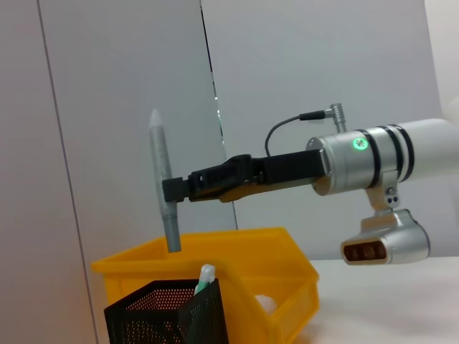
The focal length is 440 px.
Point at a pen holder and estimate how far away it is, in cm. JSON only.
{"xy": [163, 313], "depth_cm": 33.3}
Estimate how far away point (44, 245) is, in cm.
50.5
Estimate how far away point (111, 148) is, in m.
0.62
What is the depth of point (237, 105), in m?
0.88
